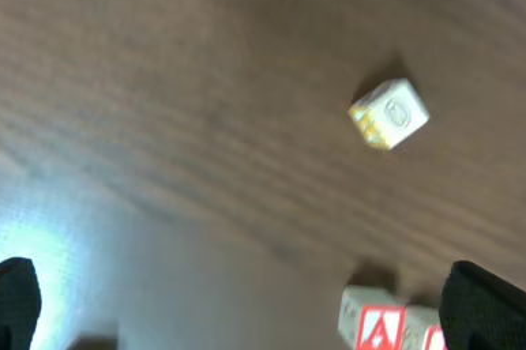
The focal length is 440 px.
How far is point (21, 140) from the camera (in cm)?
26.9
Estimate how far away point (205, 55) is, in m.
0.282
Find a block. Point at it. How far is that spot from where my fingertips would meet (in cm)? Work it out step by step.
Where the fingertips would meet: pixel (232, 283), depth: about 9.5 cm
Block: pixel (389, 113), depth: about 26.8 cm
Ahead = object depth - fingertip depth = 26.8 - 9.5 = 17.3 cm
Right of the fingertips: about 9.3 cm
Down from the fingertips: about -4.2 cm
Straight-line distance = sqrt(ahead^2 + right^2 + down^2) = sqrt(17.3^2 + 9.3^2 + (-4.2)^2) = 20.1 cm
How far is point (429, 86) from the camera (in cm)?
30.3
